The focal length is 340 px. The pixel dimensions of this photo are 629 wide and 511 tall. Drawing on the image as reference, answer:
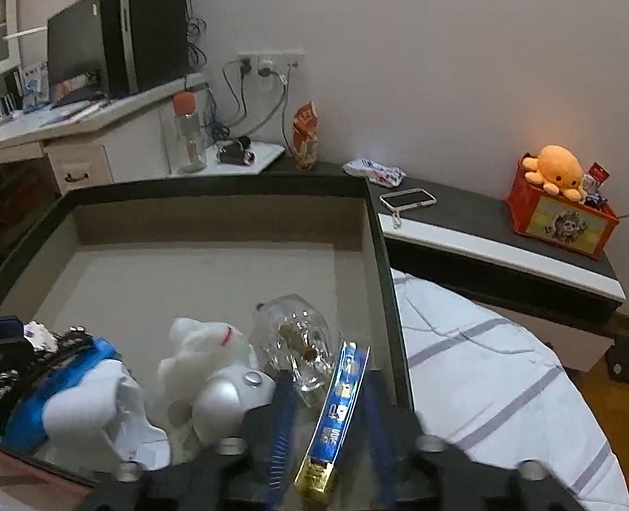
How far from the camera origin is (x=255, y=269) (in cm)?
25.4

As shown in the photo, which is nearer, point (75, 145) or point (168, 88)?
point (75, 145)

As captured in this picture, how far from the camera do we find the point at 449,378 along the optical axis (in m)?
0.180

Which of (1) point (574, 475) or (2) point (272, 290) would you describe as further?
(2) point (272, 290)

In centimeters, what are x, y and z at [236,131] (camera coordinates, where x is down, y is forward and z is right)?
(-45.9, 118.7, -28.7)

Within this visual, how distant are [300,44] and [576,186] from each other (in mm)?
906

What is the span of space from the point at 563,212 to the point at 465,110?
41.3cm

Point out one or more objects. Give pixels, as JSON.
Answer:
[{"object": "blue-and-gold bar", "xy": [337, 415]}]

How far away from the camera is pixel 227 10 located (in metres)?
0.910

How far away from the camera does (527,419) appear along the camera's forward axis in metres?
0.154

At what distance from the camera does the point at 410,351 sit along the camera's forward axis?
197 mm

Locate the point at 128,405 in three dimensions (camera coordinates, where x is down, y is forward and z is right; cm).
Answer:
(6.6, 12.9, -8.6)

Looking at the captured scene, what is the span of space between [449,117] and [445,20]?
0.310m

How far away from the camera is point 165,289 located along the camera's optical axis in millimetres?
236

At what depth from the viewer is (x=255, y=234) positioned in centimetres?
27.9

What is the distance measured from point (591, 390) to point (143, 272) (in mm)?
1307

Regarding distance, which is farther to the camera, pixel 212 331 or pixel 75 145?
pixel 75 145

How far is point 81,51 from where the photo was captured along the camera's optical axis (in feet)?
3.047
